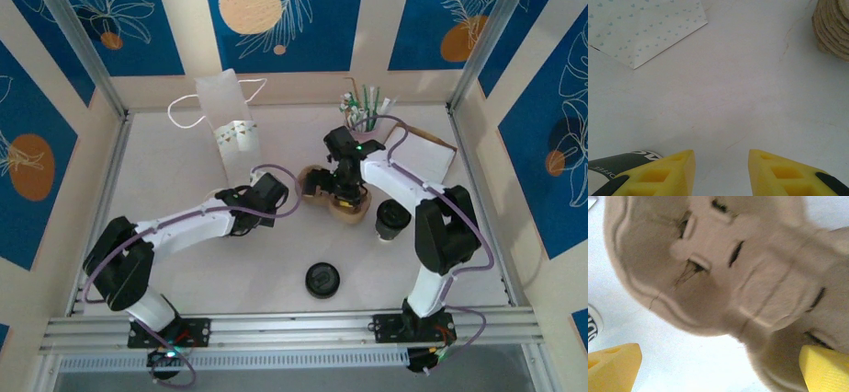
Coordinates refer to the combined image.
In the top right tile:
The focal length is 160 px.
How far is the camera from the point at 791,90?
17.6cm

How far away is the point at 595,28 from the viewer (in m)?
0.13

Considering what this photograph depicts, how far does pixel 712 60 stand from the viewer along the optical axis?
192 millimetres

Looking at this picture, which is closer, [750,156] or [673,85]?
[750,156]

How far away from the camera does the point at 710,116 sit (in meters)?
0.18

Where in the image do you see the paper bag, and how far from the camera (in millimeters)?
(641,28), 159 millimeters

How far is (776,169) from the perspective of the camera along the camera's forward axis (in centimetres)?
7.0

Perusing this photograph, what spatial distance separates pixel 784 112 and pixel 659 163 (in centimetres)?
14.1

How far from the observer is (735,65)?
187mm

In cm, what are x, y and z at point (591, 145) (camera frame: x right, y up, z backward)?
(-15.6, -5.9, -19.5)

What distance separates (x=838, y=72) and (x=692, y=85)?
0.16 meters

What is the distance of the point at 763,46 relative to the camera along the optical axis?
0.19 metres

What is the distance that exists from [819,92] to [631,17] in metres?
0.20

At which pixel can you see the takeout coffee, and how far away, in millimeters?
(620, 162), 124 millimeters

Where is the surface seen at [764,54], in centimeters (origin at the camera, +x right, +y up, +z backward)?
(5.3, 5.0, -18.5)

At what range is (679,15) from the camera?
0.17 metres

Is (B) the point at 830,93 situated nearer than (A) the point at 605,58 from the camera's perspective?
Yes

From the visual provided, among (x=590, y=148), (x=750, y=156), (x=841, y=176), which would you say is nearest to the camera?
(x=750, y=156)

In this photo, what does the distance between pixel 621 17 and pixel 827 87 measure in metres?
0.21
